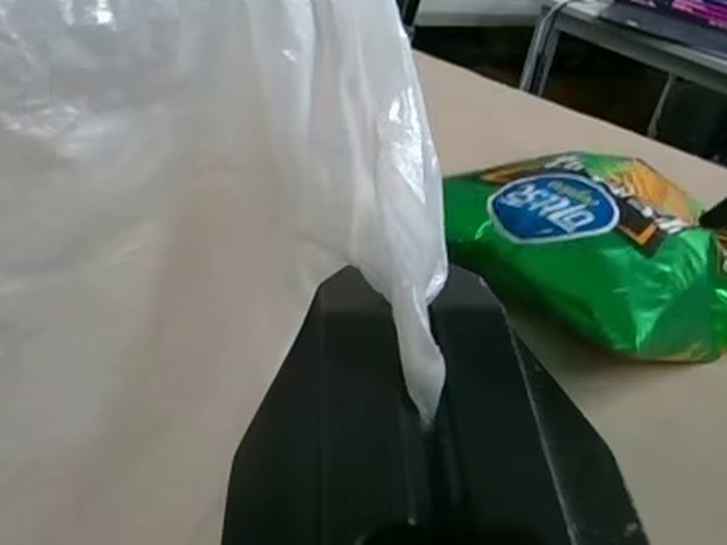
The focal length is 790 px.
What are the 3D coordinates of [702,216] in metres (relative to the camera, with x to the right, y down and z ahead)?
(0.158, -0.027, 0.378)

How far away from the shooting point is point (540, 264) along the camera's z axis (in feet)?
1.020

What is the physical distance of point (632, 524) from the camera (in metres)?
0.061

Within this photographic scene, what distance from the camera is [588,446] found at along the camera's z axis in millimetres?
64

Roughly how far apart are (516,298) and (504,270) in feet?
0.053

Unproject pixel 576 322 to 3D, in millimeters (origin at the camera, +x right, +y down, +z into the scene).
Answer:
(79, 19, 304)

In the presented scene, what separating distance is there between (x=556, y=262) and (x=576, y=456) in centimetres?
25.4

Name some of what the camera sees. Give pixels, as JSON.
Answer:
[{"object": "film", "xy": [32, 206]}]

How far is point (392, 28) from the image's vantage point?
3.85 inches

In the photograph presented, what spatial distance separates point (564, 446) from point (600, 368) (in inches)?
10.35

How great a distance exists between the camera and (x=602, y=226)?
324 mm

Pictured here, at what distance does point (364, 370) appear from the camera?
68mm

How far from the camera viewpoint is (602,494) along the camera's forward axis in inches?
2.43

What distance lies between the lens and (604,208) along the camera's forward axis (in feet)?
1.100
